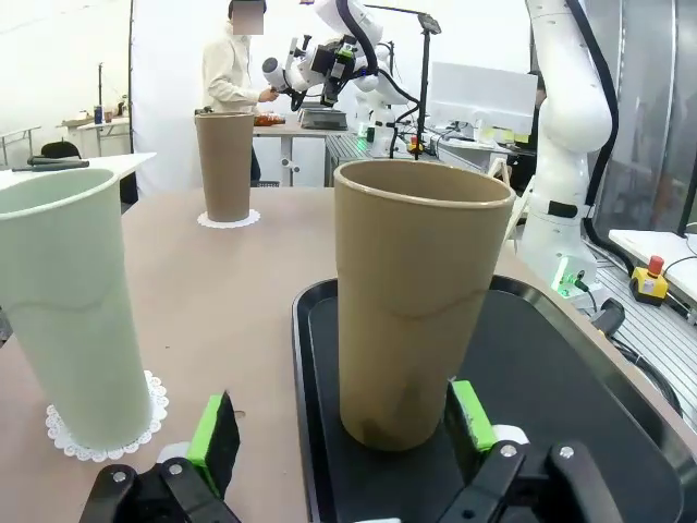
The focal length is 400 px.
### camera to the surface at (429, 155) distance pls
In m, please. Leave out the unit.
2.361

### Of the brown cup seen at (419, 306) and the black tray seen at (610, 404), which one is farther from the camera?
black tray

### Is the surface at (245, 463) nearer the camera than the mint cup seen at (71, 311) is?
No.

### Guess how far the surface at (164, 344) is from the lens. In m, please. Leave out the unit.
0.302

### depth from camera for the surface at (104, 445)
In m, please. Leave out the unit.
0.196

